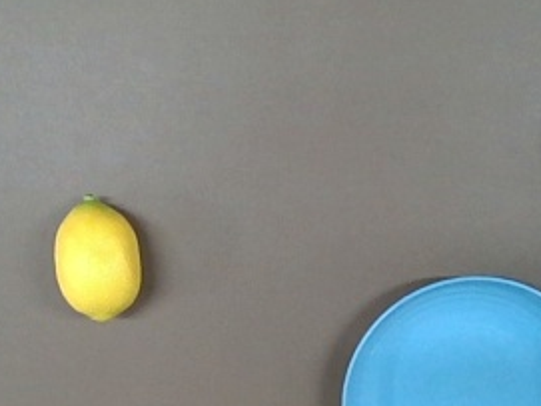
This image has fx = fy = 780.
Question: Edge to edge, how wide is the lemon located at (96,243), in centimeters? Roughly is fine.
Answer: About 6 cm.

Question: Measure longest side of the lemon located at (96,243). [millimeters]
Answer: About 93 mm.

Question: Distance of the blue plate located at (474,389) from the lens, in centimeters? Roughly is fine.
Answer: About 60 cm.

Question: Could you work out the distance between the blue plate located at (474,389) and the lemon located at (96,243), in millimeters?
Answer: About 310 mm.

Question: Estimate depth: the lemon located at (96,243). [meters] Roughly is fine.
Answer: About 0.55 m.

